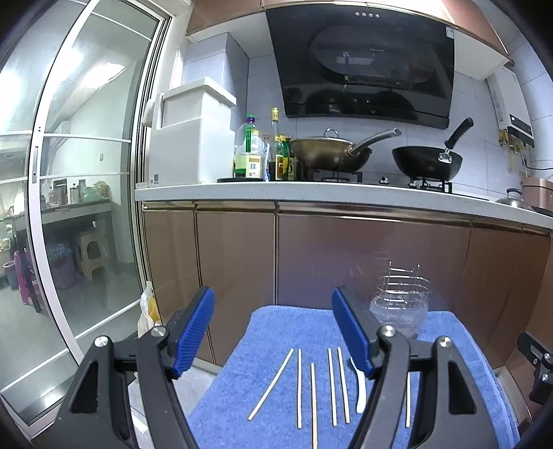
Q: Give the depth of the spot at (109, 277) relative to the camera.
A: Around 29.4 in.
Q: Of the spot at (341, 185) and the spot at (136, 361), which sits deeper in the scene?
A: The spot at (341, 185) is farther.
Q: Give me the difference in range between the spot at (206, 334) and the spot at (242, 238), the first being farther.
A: It's 4.8 in farther away.
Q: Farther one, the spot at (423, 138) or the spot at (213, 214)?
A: The spot at (423, 138) is farther.
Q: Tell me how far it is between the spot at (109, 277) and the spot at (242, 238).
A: 28.5 in
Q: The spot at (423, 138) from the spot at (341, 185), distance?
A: They're about 31.2 in apart.
